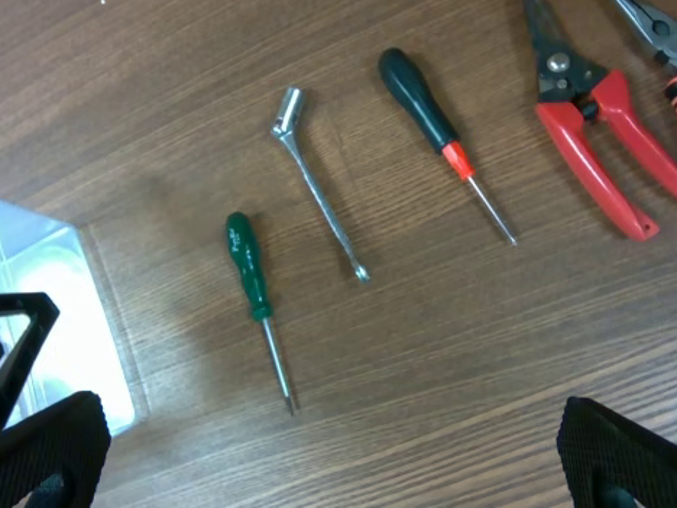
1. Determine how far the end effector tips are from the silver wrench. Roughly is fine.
26 centimeters in a straight line.
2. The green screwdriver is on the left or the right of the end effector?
Left, no doubt.
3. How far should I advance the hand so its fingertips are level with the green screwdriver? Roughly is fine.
Still 21 centimeters.
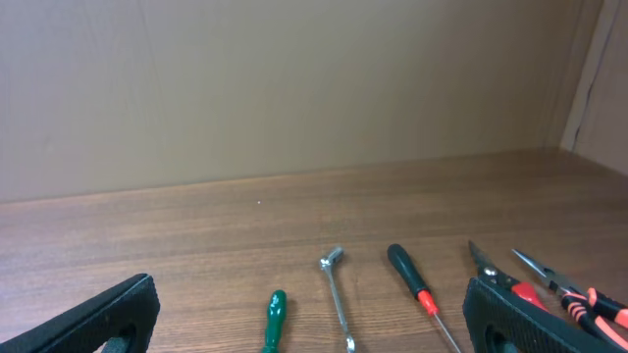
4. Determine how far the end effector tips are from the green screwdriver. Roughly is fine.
24 centimeters in a straight line.
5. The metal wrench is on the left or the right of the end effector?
Right, no doubt.
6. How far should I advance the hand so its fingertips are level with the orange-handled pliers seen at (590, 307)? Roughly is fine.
Still 14 centimeters.
